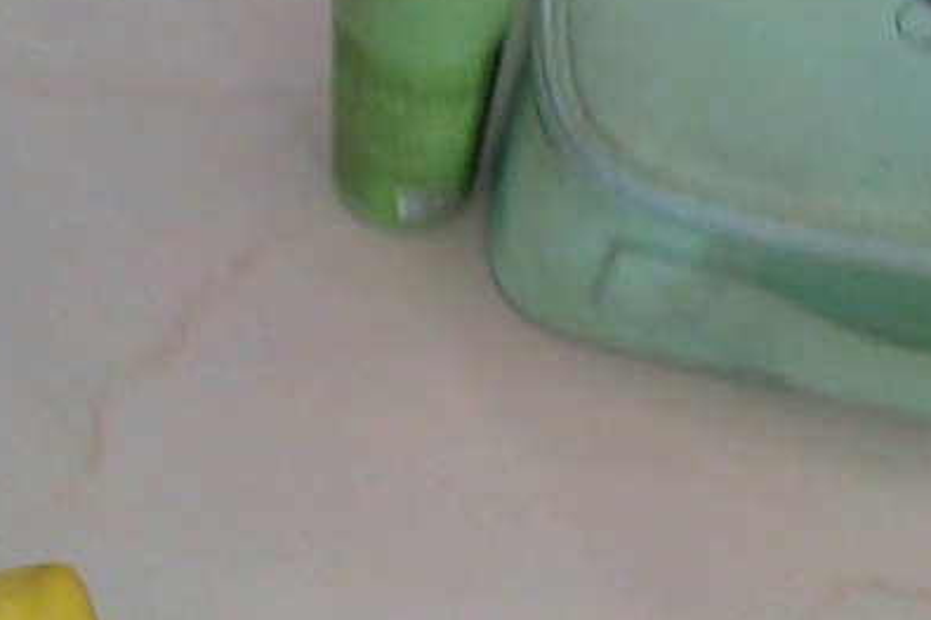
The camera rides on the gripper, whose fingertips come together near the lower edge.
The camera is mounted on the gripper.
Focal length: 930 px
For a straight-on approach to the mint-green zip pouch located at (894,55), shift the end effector 10.2 centimeters to the right and 0.9 centimeters up.
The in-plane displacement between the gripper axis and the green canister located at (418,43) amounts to 3.4 centimeters to the left and 2.0 centimeters up.
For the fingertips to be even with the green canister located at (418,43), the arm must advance 16.8 centimeters.
